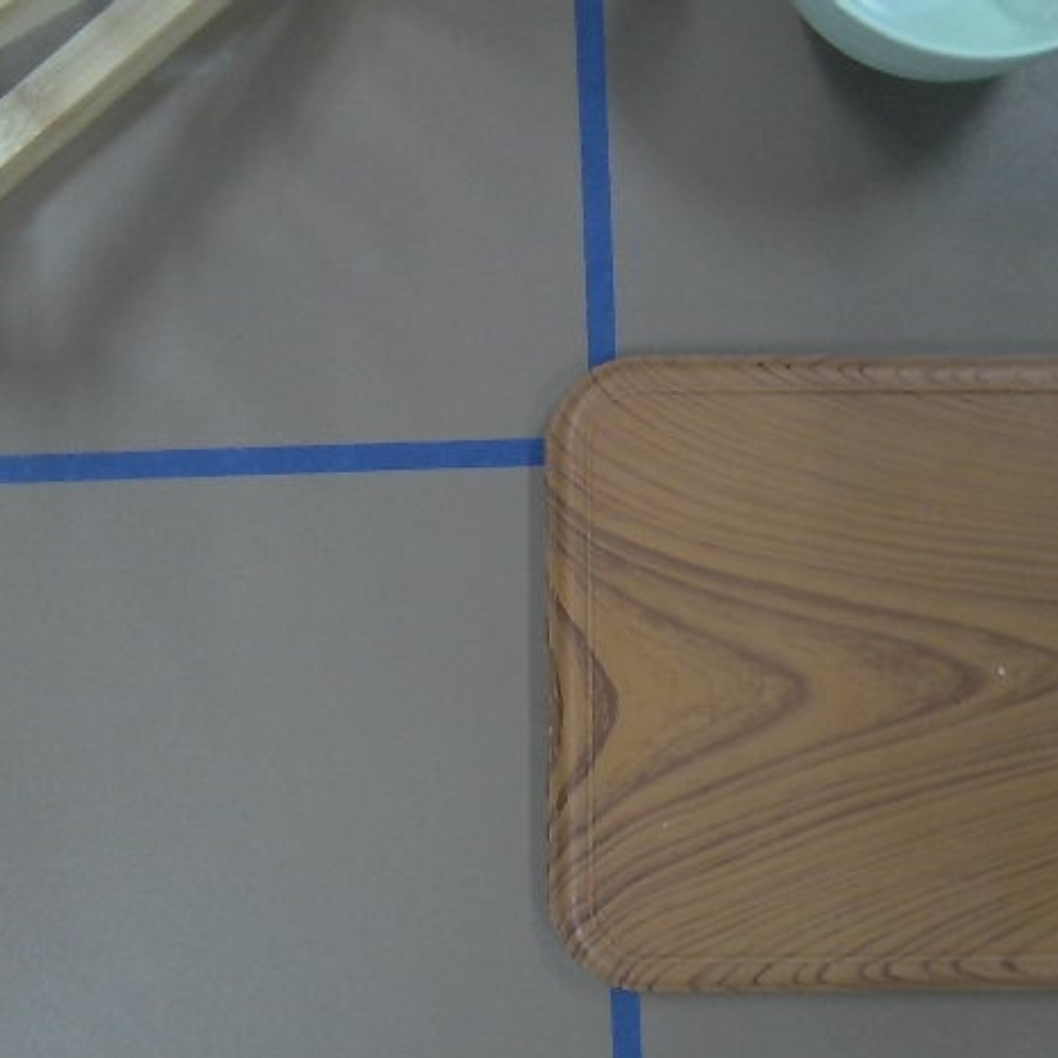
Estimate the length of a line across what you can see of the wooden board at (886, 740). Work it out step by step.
True size ~ 21.3 cm
Opposite edges: (886, 359), (886, 986)
Size in the image = 986 - 359 = 627 px
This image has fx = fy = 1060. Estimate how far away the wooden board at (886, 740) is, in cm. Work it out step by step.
Distance = focal length * true size / size in the image = 1060 * 21.3 / 627 = 36.0 cm
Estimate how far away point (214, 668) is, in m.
0.37
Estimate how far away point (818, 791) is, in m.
0.36
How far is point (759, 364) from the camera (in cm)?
36.5
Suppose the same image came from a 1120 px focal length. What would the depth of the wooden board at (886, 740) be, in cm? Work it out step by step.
Distance = focal length * true size / size in the image = 1120 * 21.3 / 627 = 38.0 cm
